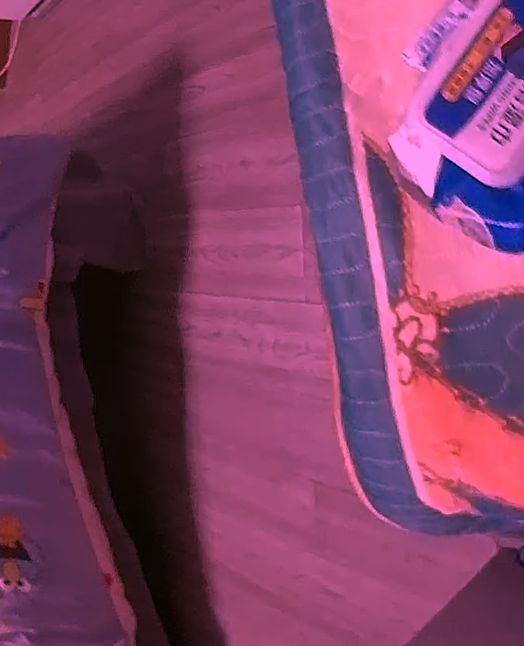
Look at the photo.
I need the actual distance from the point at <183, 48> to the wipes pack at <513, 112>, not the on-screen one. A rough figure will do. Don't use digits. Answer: Seventy-four centimetres
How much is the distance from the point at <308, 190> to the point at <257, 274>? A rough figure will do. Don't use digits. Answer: Forty-two centimetres
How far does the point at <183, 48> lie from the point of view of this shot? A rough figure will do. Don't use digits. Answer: Eighty-one centimetres
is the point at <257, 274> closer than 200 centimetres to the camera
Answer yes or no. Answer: Yes
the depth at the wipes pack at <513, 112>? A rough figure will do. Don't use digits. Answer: Twenty-one centimetres
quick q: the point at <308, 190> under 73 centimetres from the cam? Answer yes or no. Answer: Yes
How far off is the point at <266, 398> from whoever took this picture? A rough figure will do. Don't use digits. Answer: Seventy-seven centimetres
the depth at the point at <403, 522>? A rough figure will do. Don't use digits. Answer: Thirty-six centimetres
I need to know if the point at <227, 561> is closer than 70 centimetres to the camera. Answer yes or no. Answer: No
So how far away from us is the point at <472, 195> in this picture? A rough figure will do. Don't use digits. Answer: Twenty-three centimetres
